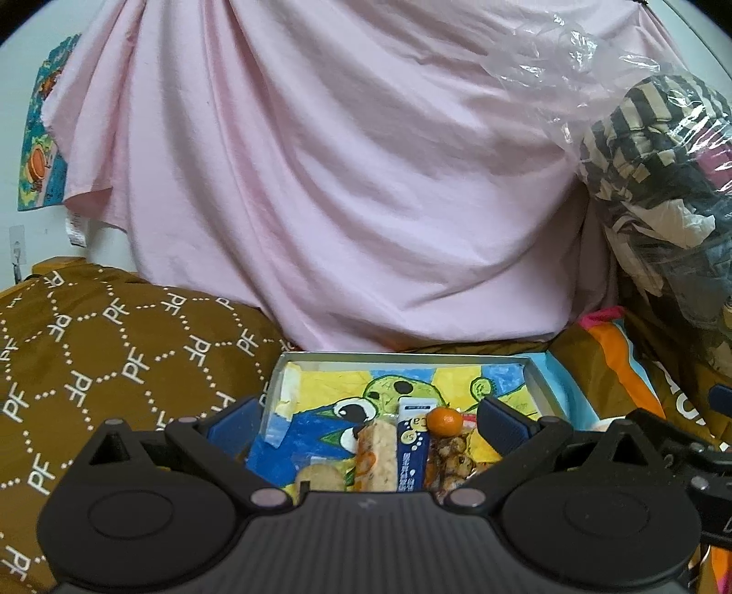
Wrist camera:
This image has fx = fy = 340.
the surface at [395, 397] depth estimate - 41.3 cm.
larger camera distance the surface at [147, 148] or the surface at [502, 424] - The surface at [147, 148].
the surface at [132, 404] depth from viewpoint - 26.1 cm.
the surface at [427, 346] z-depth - 48.7 cm.
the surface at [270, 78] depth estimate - 36.1 cm.
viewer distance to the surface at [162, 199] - 37.8 cm.
